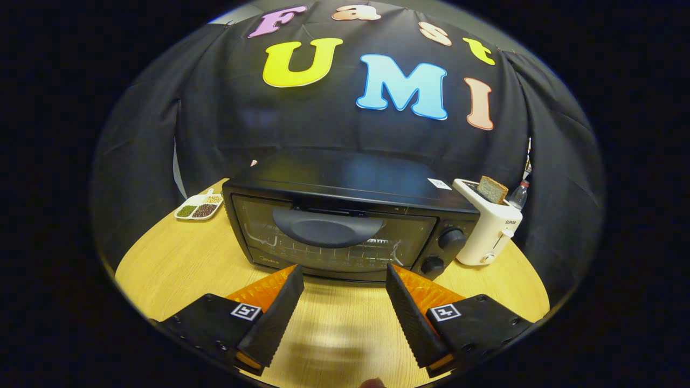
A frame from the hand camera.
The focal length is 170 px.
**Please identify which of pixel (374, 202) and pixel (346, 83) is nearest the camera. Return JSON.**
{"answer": "pixel (374, 202)"}

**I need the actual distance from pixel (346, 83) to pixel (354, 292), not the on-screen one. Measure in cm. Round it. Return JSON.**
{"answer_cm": 70}

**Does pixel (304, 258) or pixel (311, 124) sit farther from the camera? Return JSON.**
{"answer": "pixel (311, 124)"}

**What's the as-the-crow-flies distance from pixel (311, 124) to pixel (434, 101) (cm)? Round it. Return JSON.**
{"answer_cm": 48}

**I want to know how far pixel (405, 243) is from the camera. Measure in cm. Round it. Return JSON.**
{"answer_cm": 20}

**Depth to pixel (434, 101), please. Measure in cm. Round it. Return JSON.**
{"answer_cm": 51}

